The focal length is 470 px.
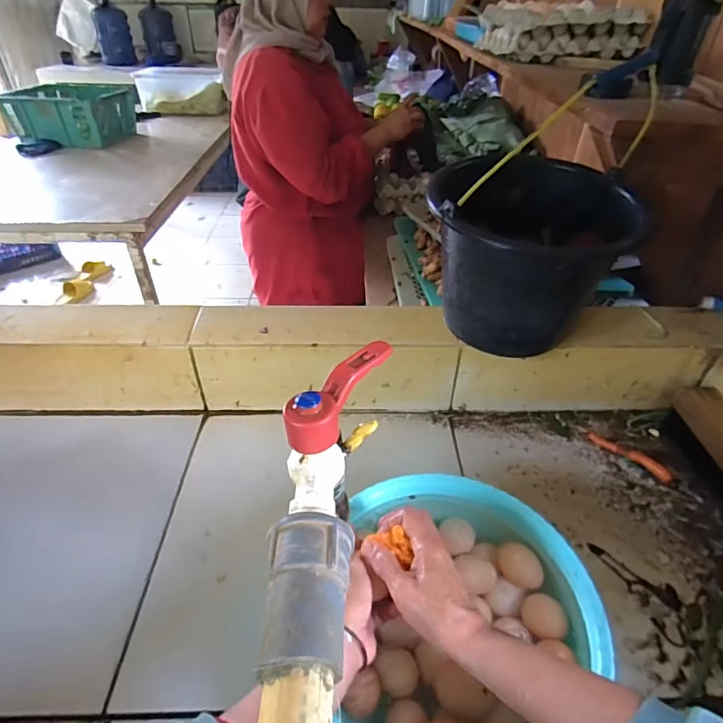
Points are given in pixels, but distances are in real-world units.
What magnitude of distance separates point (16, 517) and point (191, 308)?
35.6cm

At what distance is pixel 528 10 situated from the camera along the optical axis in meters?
0.938

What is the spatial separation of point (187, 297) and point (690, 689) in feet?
7.780

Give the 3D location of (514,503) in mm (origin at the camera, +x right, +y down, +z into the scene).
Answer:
(172, 158, 522)

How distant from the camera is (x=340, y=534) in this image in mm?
213

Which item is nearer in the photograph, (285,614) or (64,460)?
(285,614)

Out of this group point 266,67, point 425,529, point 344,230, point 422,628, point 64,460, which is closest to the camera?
point 422,628

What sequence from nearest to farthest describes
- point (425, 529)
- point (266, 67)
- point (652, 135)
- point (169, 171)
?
point (425, 529) < point (652, 135) < point (266, 67) < point (169, 171)

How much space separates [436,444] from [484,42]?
1.019 meters

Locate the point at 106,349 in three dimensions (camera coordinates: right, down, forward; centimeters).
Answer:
(-36.2, -1.7, 66.7)

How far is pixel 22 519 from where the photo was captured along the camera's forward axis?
2.049 feet

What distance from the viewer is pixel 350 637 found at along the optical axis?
36.1 centimetres

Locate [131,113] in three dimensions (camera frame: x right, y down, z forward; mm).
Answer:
(-1066, -1151, 2152)

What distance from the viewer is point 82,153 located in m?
2.014

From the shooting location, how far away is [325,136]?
1023mm

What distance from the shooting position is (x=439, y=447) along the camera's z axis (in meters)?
0.708

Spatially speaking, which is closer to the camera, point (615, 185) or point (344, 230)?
point (615, 185)

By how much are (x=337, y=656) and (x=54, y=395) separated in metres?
0.737

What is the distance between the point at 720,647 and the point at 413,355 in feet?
1.568

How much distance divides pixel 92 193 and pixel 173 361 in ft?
4.244

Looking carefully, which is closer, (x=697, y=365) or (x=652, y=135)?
(x=652, y=135)

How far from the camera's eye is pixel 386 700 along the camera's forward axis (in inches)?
16.66

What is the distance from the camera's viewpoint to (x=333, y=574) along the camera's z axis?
19.9 cm
